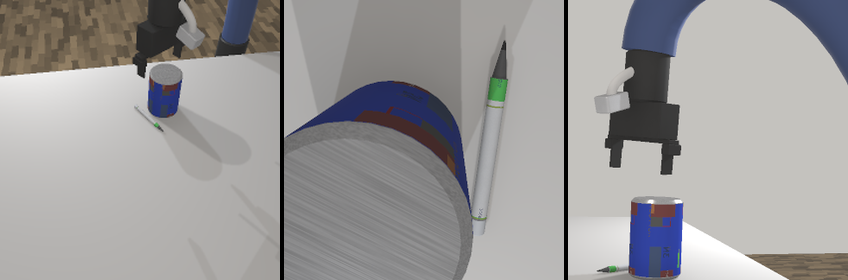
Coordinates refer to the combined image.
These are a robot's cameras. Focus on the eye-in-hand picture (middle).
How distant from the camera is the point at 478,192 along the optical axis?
233 mm

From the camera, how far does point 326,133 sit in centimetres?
12.5

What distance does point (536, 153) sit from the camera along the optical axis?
0.770 ft

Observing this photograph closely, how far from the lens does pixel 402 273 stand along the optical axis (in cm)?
13.3

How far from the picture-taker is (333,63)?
228 mm

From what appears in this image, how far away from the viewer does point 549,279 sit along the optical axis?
0.833ft
